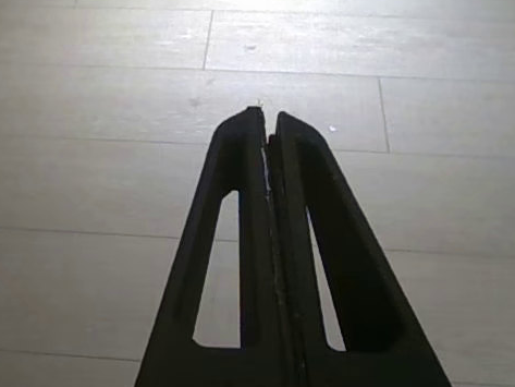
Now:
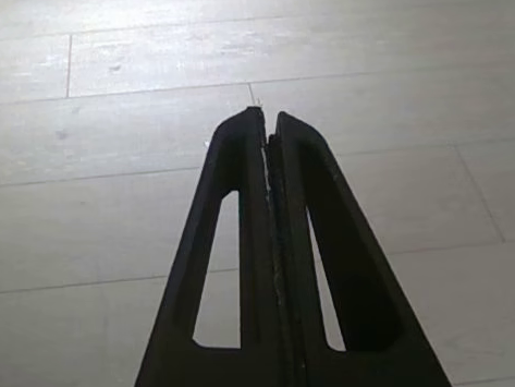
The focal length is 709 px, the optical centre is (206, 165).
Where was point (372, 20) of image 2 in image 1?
[512, 31]
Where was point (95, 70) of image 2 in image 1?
[232, 47]
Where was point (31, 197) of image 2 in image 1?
[160, 155]
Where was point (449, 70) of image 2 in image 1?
out of view
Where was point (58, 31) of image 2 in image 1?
[201, 7]
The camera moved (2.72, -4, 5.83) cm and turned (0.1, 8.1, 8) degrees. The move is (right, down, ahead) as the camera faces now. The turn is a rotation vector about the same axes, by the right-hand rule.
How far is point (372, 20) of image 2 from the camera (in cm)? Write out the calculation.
In image 1: (512, 31)
Lens distortion: small
With the camera's turn undone = (512, 31) rotated by (-0.1, -8.1, -8) degrees = (379, 6)
Disparity in y = 6 - 20 = -14 px
Pixels from centre = 6 - 165 = -159 px
Depth = (focal length * move down - pixels from centre * move ahead) / disparity = (709 * (-4) - (-159) * 5.83) / (-14) = (-2836 - (-926.97)) / (-14) = -1909.03 / (-14) = 136.4 cm
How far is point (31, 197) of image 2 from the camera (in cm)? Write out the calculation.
In image 1: (160, 155)
Lens distortion: small
With the camera's turn undone = (160, 155) rotated by (-0.1, -8.1, -8) degrees = (57, 170)
Disparity in y = 170 - 197 = -27 px
Pixels from centre = 170 - 165 = 5 px
Depth = (focal length * move down - pixels from centre * move ahead) / disparity = (709 * (-4) - 5 * 5.83) / (-27) = (-2836 - 29.15) / (-27) = -2865.15 / (-27) = 106.1 cm
